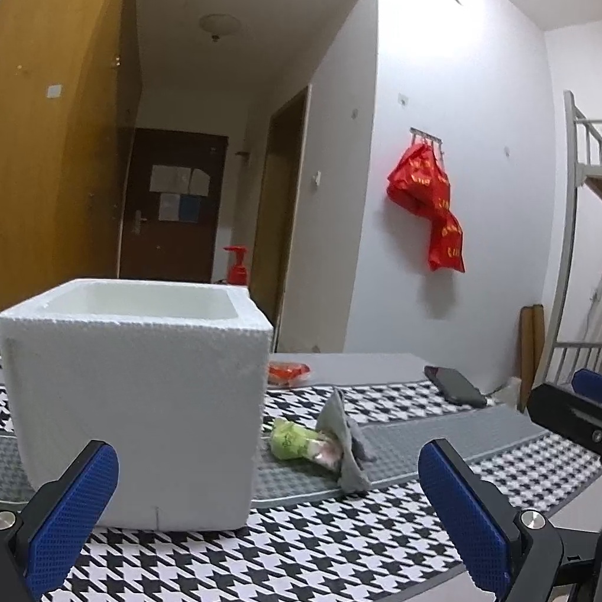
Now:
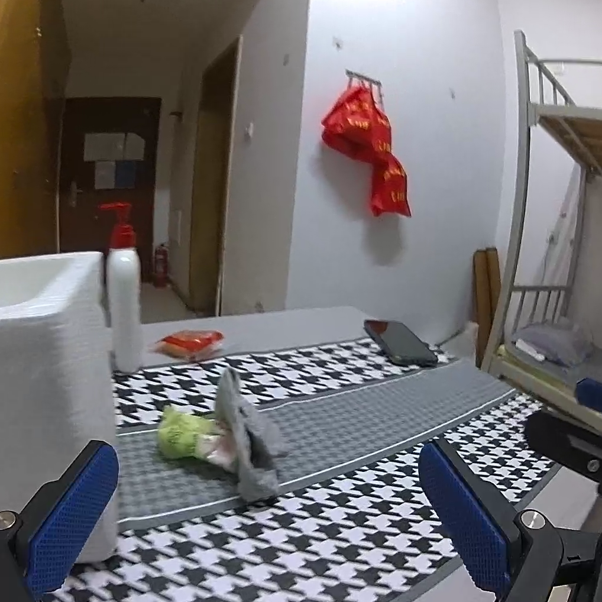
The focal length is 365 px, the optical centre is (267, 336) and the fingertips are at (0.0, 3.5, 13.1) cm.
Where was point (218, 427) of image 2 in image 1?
[324, 435]
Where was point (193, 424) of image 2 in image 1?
[301, 433]
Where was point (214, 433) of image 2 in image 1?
[321, 440]
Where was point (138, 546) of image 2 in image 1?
[263, 520]
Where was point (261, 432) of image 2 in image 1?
[361, 440]
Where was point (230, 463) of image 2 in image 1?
[333, 464]
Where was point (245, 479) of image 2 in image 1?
[348, 474]
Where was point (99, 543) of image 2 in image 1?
[235, 517]
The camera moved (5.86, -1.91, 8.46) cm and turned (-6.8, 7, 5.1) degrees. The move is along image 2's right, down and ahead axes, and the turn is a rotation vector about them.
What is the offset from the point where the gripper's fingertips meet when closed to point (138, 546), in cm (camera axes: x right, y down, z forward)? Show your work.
Same point in image 1: (263, 520)
Lens distortion: too large to triangulate
Estimated depth ≈ 19.9 cm
Right of the camera ≈ -8.4 cm
Down from the camera ≈ 13.7 cm
Offset = (right, down, depth) − fingertips = (-8.4, 13.7, 19.9) − (0.0, 3.5, 13.1) = (-8.4, 10.2, 6.8) cm
Between the fingers? no
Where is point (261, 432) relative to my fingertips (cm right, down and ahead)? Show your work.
Same point in image 1: (361, 440)
Lens distortion: too large to triangulate
Estimated depth ≈ 26.1 cm
Right of the camera = (x − centre x) × depth ÷ focal length = (261 − 267) × 26.1 ÷ 365 = -0.4 cm
Down from the camera = (y − centre y) × depth ÷ focal length = (432 − 336) × 26.1 ÷ 365 = 6.9 cm
Offset = (right, down, depth) − fingertips = (-0.4, 6.9, 26.1) − (0.0, 3.5, 13.1) = (-0.4, 3.4, 13.0) cm
Between the fingers? no
